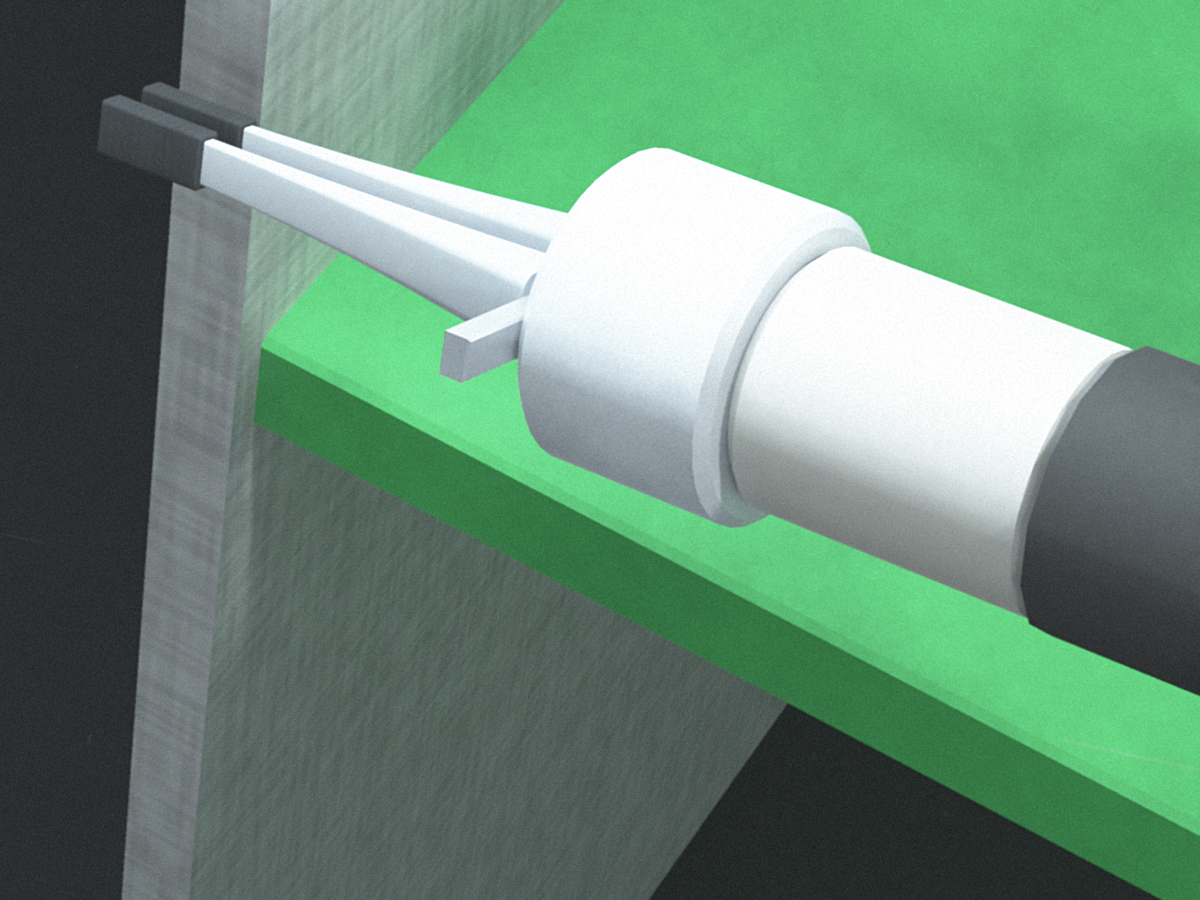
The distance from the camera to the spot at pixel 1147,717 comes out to 937 mm.
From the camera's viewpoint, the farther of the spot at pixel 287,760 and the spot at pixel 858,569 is the spot at pixel 287,760.
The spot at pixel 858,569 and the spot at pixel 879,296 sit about 175 mm from each other.
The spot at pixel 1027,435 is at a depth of 763 mm.
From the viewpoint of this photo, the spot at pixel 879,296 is 788 mm away.
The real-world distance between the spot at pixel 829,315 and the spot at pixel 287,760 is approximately 398 mm.
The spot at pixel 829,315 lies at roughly 787 mm from the camera.
